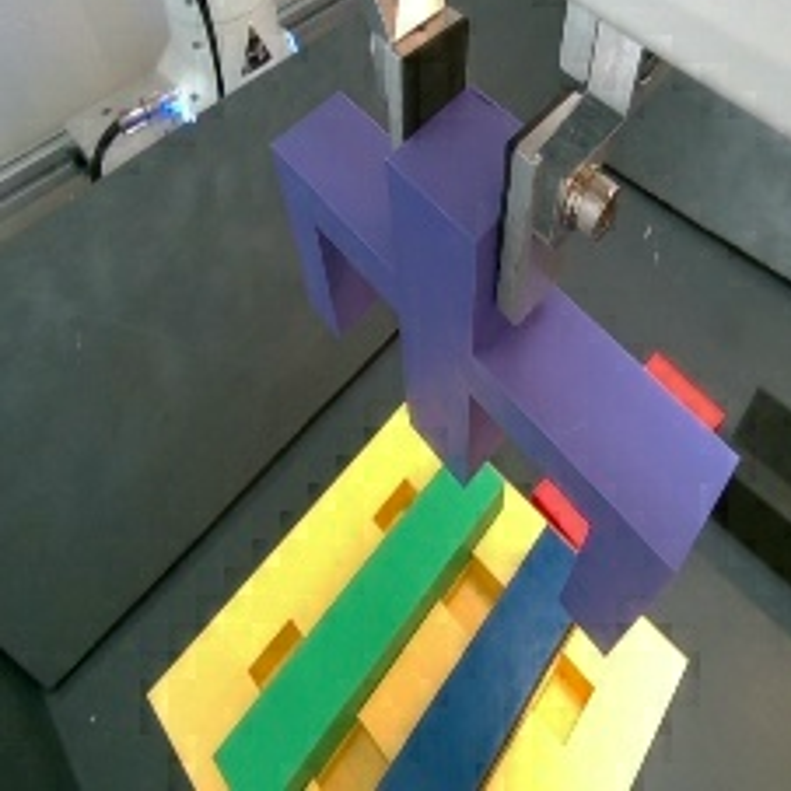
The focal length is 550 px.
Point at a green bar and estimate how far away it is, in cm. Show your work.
Position in the image: (292, 733)
Opposite edges: (332, 605), (392, 652)
Size in the image = √((392 − 332)² + (652 − 605)²) = 76 px
Physical size ≈ 4.1 cm
Distance from the camera = focal length × physical size / size in the image = 550 × 4.1 / 76 = 29.7 cm
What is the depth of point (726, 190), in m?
0.577
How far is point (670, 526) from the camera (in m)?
0.131
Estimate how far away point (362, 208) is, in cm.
17.8
